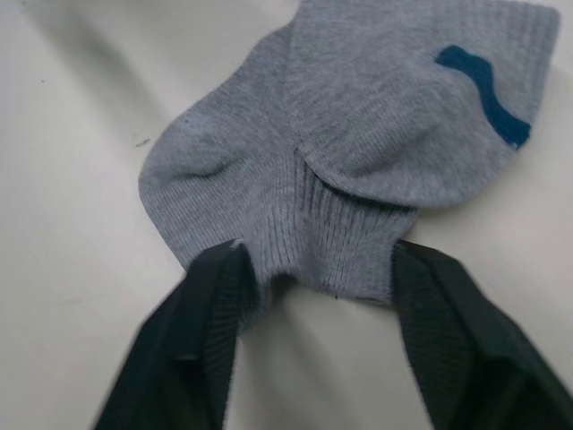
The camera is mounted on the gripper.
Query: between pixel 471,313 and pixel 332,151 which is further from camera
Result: pixel 332,151
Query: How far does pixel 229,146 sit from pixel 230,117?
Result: 1.2 cm
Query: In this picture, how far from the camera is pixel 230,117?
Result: 11.7 cm
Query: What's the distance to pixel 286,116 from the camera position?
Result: 10.9 cm
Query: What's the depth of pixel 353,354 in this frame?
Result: 9.9 cm
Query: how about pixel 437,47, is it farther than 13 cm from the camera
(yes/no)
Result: no
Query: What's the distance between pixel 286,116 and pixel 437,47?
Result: 4.7 cm
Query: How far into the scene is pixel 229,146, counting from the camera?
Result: 11.2 cm
